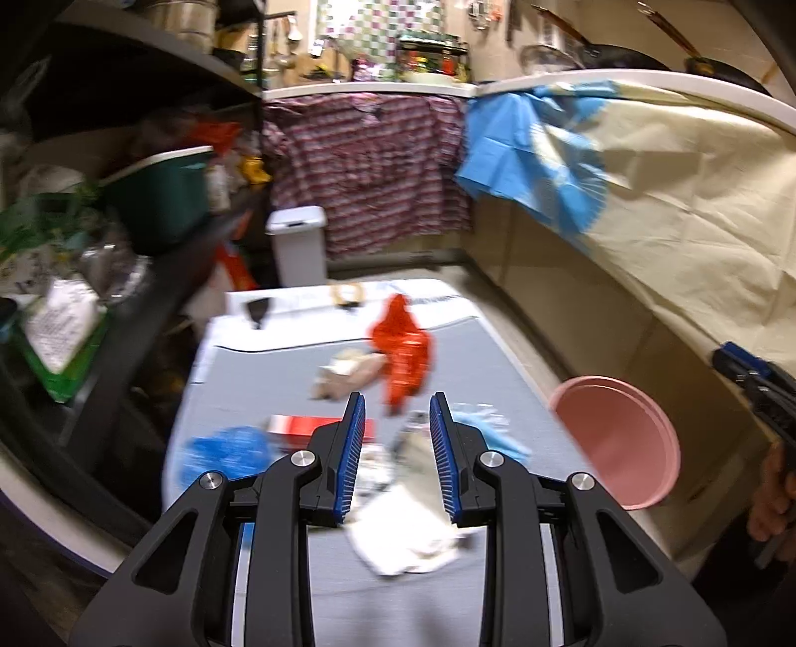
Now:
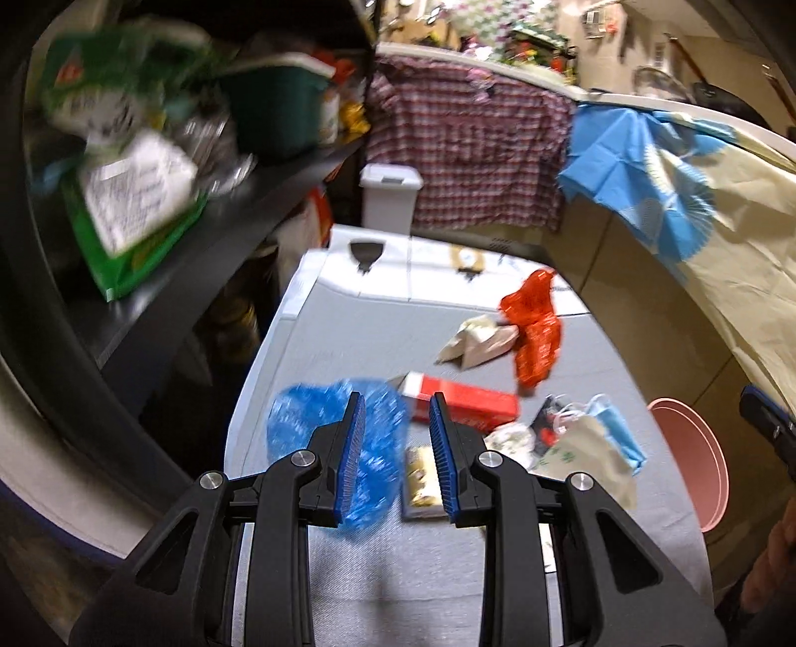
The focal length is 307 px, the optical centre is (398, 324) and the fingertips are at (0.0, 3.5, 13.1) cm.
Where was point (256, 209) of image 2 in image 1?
[157, 298]
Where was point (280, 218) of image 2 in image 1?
[179, 297]
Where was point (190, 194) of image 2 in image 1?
[97, 310]
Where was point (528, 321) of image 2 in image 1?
[389, 344]
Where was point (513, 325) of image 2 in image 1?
[380, 350]
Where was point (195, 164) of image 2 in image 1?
[96, 285]
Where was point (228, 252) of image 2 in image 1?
[139, 340]
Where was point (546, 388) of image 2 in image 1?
[416, 403]
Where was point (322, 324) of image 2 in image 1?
[222, 382]
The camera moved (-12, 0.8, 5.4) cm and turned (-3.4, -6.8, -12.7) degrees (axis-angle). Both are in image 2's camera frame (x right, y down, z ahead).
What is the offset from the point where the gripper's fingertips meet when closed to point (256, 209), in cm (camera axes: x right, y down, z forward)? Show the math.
Match in image 1: (157, 298)
Lens distortion: too large to triangulate
Depth ≈ 24.4 cm
Right of the camera ≈ -13.0 cm
Down from the camera ≈ -10.5 cm
From the fingertips = (right, down, depth) − fingertips = (-13.0, -10.5, 24.4) − (0.0, 3.5, 13.1) = (-13.0, -14.0, 11.3) cm
Between the fingers? no
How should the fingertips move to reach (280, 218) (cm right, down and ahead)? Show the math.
Match in image 1: (179, 297)
Lens distortion: too large to triangulate
Depth ≈ 30.9 cm
Right of the camera ≈ -13.1 cm
Down from the camera ≈ -11.8 cm
From the fingertips = (right, down, depth) − fingertips = (-13.1, -11.8, 30.9) − (0.0, 3.5, 13.1) = (-13.1, -15.3, 17.8) cm
Between the fingers? no
